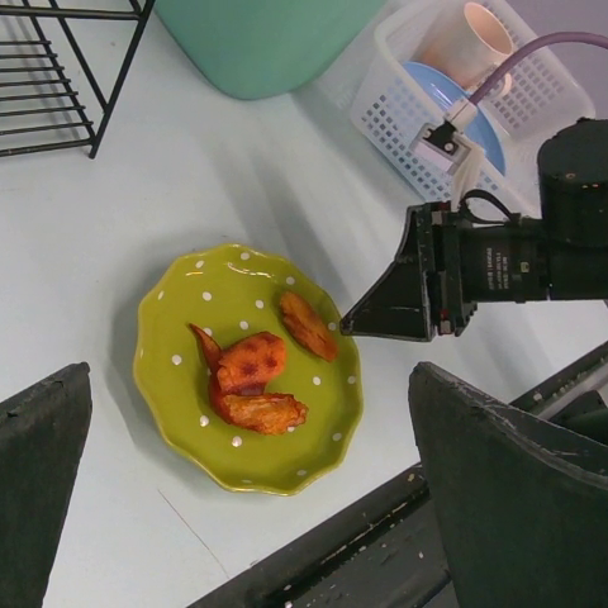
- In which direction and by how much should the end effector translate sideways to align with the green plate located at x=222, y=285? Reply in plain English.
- Lining my fingers up with the green plate takes a sideways move of 24 millimetres to the left.
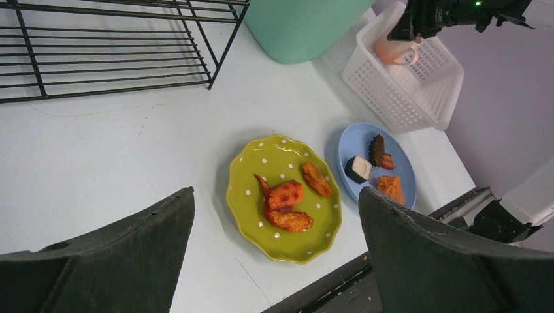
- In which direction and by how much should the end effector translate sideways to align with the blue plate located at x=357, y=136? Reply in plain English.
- Lining my fingers up with the blue plate located at x=357, y=136 takes a sideways move of 159 millimetres to the right.
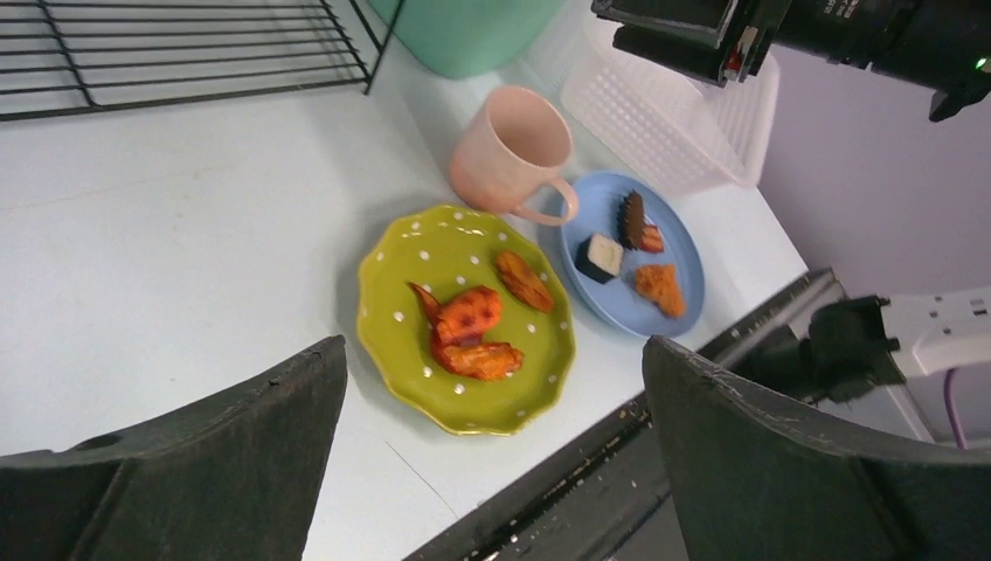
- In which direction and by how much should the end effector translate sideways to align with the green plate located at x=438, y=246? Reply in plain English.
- Lining my fingers up with the green plate takes a sideways move of 49 millimetres to the left.
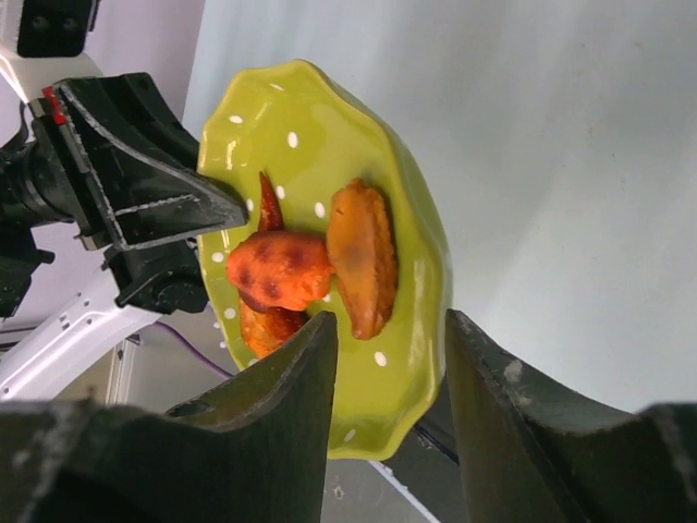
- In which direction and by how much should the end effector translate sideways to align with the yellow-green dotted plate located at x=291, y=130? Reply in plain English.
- Lining my fingers up with the yellow-green dotted plate takes a sideways move of 48 millimetres to the left.
